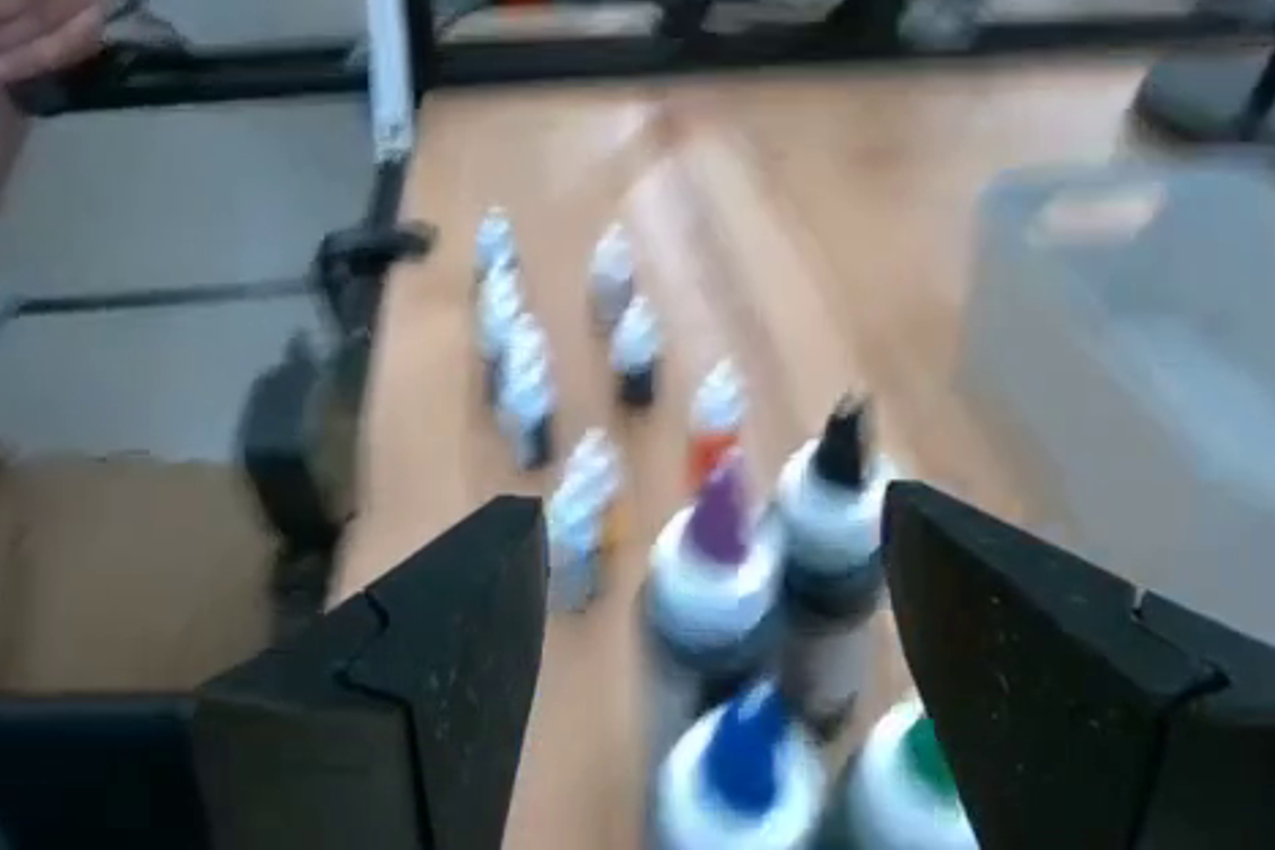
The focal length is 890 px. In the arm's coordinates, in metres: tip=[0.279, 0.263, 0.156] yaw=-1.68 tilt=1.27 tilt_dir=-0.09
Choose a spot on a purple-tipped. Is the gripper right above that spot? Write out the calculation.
Purple-tipped: pixel (717, 535)
Spot straight below the gripper: (721, 774)
Gap right in the picture ≈ 0.003 m
Gap up in the picture ≈ 0.052 m
Picture right, in the arm's axes = (cos(yaw), sin(yaw)) = (cos(-1.68), sin(-1.68)) = (-0.109, -0.994)
Picture up, in the arm's axes = (-sin(yaw), cos(yaw)) = (0.994, -0.109)
Move = gap right · picture right + gap up · picture up = 0.003 · (-0.109, -0.994) + 0.052 · (0.994, -0.109) = (0.051, -0.009) m
Goal = tip + move = (0.279, 0.263) + (0.051, -0.009) = (0.330, 0.254) m
Length of the move = √(0.051² + (-0.009)²) = 0.052 m
Lined up (within 0.02 m)? 0.052 ≥ 0.02, so no
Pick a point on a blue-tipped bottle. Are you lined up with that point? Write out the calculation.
Blue-tipped bottle: pixel (742, 783)
Spot straight below the gripper: (721, 774)
Gap right in the picture ≈ 0.004 m
Gap up in the picture ≈ -0.001 m
Picture right, in the arm's axes = (cos(yaw), sin(yaw)) = (cos(-1.68), sin(-1.68)) = (-0.109, -0.994)
Picture up, in the arm's axes = (-sin(yaw), cos(yaw)) = (0.994, -0.109)
Move = gap right · picture right + gap up · picture up = 0.004 · (-0.109, -0.994) + (-0.001) · (0.994, -0.109) = (-0.001, -0.004) m
Goal = tip + move = (0.279, 0.263) + (-0.001, -0.004) = (0.278, 0.259) m
Length of the move = √((-0.001)² + (-0.004)²) = 0.004 m
Lined up (within 0.02 m)? 0.004 < 0.02, so yes
